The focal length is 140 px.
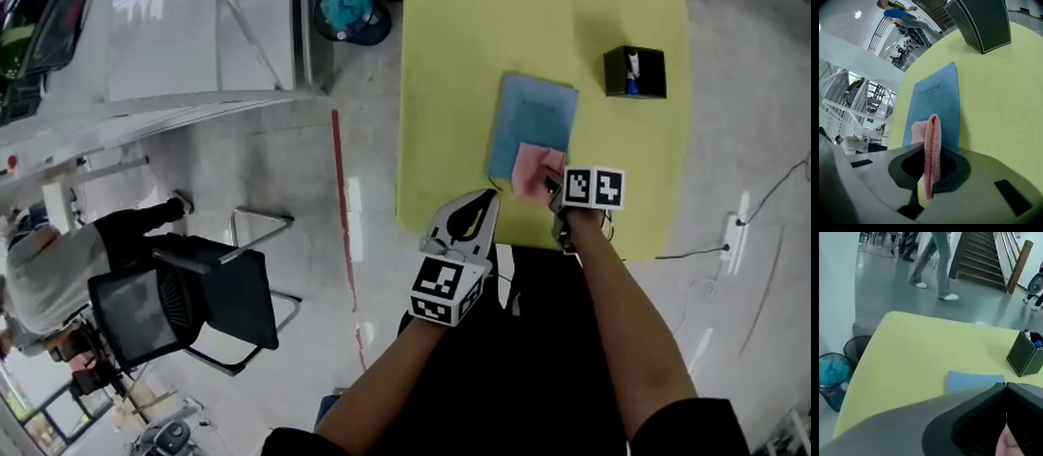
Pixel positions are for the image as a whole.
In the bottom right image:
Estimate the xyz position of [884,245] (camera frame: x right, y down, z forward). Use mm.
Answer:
(-1482, -2515, 3711)

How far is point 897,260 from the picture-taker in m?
2.73

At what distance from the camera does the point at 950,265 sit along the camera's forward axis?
233.9 centimetres

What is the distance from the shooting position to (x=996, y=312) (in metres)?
1.79

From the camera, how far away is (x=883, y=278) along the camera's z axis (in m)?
1.95

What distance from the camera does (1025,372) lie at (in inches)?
14.28

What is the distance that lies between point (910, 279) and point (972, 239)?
2294mm

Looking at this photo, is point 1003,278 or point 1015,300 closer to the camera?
point 1015,300

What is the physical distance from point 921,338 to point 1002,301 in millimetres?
2187

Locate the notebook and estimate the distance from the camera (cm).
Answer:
(975, 381), 34.5 cm

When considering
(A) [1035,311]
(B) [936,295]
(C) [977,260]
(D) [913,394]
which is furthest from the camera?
(C) [977,260]

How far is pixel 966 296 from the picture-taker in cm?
203.5

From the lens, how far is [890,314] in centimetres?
54.0

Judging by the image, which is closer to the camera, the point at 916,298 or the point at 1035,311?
the point at 916,298

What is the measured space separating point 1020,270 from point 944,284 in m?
1.87

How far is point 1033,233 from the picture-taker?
107.42 inches

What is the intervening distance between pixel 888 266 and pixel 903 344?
2.41 metres

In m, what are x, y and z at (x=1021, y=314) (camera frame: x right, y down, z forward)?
(1.377, -0.442, 1.916)
